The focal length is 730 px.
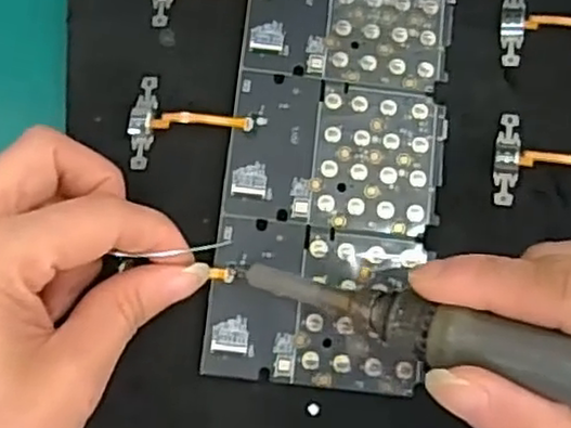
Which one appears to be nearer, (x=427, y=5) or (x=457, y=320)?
(x=457, y=320)

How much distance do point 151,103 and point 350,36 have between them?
81 millimetres

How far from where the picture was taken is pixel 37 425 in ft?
0.709

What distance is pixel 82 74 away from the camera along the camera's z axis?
0.913 ft

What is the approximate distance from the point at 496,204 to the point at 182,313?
0.407 ft

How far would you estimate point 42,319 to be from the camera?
0.225 meters

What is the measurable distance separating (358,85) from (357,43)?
17mm

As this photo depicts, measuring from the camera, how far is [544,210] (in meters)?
0.278

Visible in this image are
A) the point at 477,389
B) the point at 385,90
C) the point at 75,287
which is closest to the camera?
the point at 477,389

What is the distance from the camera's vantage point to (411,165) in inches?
10.78

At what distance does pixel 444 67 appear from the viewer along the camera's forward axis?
27.9 cm

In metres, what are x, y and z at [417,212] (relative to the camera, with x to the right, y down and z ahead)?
(0.049, -0.001, 0.272)

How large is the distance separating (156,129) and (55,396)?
3.98 inches

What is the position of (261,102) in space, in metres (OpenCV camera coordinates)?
(-0.009, -0.043, 0.273)

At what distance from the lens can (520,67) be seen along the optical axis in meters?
0.283

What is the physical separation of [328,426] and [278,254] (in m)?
0.063

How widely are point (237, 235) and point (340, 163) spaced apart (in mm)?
47

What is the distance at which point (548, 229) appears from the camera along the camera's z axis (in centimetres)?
27.8

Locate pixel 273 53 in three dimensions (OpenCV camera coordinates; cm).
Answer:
(-0.5, -6.2, 27.5)

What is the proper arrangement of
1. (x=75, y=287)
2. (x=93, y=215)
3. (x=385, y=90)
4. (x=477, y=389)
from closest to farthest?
(x=477, y=389) → (x=93, y=215) → (x=75, y=287) → (x=385, y=90)

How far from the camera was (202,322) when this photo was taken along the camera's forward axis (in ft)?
0.877
